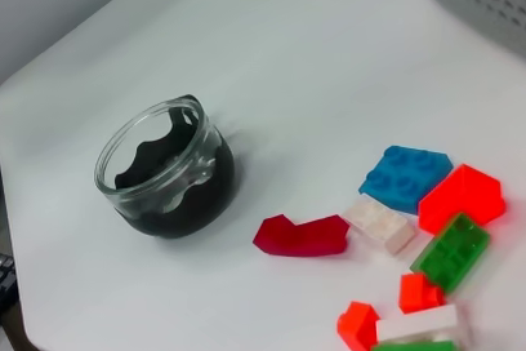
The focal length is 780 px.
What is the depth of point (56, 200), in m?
0.570
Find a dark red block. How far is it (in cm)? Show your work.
Location: (319, 238)
Edge pixels: (300, 256), (301, 224)
Size in pixels = sqrt((301 - 300)^2 + (256 - 224)^2) = 32 px
Real size: about 1.7 cm
Distance = focal length * real size / size in pixels = 780 * 1.7 / 32 = 41.4 cm
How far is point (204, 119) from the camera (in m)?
0.432
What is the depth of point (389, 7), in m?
0.503
